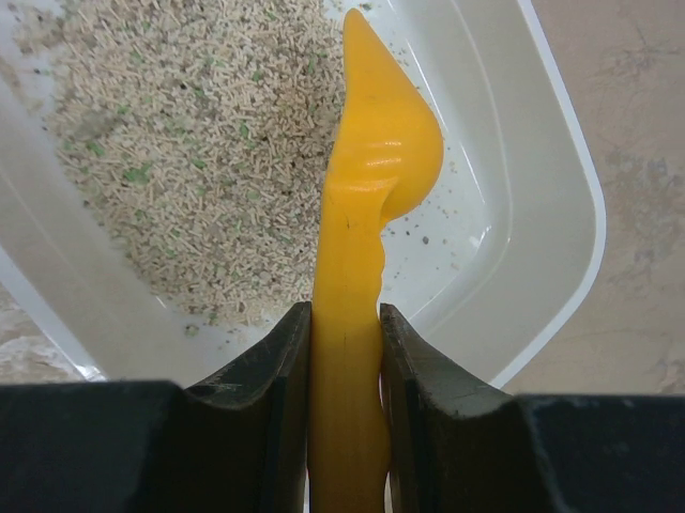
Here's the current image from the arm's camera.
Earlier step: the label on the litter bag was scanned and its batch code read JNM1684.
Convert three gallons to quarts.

12 quarts

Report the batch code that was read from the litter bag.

The batch code on the litter bag was JNM1684.

What's the spatial distance between the orange scoop at x=375, y=160 and pixel x=649, y=351?

roughly 37.6 cm

How far from the camera would you say the orange scoop at x=375, y=160 is?

roughly 15.1 cm

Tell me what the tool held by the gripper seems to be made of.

It seems to be made of plastic.

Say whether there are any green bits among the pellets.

Yes, there are some.

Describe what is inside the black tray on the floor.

The tray is white rather than black, and it holds small beige pellets with some green bits.

